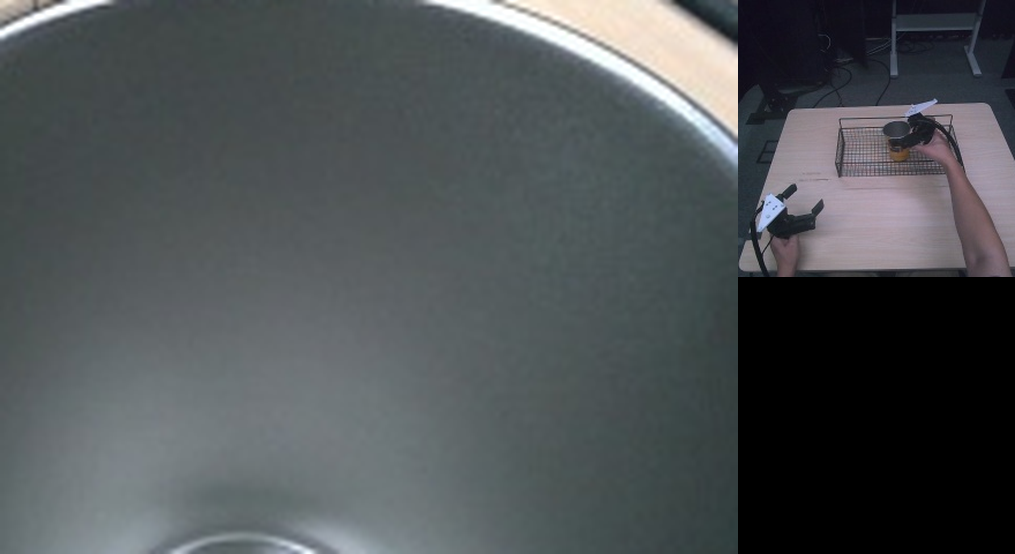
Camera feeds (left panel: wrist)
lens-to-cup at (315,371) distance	114mm
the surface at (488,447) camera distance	107mm
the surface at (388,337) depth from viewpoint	110mm
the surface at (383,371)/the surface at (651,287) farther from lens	The surface at (383,371)
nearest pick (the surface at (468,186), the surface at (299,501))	The surface at (468,186)
